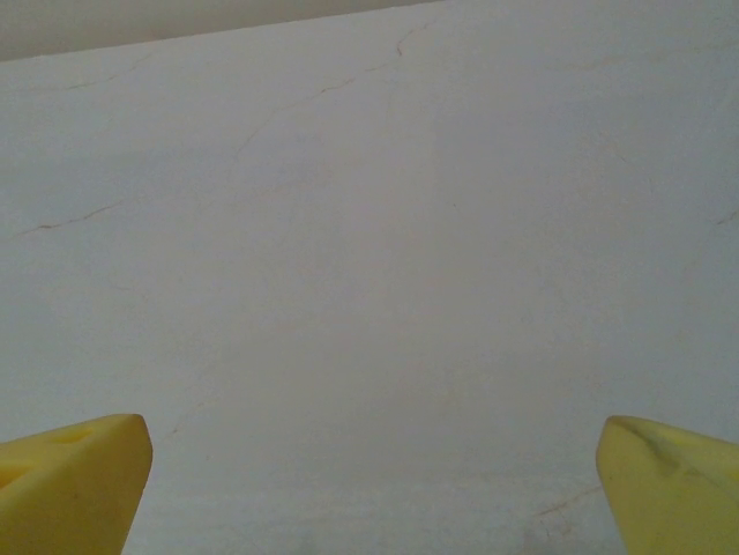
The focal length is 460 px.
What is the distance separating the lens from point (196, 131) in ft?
0.958

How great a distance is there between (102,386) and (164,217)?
0.319 feet

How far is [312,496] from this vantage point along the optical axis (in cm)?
14.7

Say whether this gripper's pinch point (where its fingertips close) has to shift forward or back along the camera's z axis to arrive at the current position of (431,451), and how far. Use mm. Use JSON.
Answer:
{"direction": "forward", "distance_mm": 57}

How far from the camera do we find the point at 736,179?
206mm

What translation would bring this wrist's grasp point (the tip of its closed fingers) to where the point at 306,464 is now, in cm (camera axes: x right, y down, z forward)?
(-2.2, 3.0, 6.0)

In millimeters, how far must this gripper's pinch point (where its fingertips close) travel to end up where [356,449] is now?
65

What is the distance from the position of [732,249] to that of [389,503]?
170mm

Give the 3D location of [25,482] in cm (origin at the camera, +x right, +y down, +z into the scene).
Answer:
(-4.9, 3.0, 6.5)

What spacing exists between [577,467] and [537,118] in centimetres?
18.9

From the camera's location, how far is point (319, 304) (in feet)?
0.636

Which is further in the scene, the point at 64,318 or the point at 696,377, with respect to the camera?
the point at 64,318

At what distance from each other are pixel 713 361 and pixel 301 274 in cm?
16.1

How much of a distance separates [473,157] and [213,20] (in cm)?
30.4

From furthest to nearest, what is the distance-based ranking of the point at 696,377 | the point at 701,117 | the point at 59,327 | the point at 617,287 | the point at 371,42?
the point at 371,42, the point at 701,117, the point at 59,327, the point at 617,287, the point at 696,377

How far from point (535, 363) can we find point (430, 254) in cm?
6.5

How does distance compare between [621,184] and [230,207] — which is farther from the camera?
[230,207]

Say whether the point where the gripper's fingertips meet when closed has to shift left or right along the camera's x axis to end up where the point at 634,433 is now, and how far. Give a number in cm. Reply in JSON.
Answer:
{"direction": "right", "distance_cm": 4.8}

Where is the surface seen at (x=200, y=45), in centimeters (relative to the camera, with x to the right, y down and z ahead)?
(-13.9, -19.3, 37.5)

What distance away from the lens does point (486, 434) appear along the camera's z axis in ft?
0.497

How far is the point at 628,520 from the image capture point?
0.084 m

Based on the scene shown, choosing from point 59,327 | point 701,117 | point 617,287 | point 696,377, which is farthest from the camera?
point 701,117

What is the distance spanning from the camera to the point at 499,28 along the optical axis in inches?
12.78

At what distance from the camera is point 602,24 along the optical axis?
0.309 m

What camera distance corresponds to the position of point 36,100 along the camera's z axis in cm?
35.2

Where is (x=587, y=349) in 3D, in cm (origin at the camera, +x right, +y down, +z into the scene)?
(8.0, 2.6, 16.5)
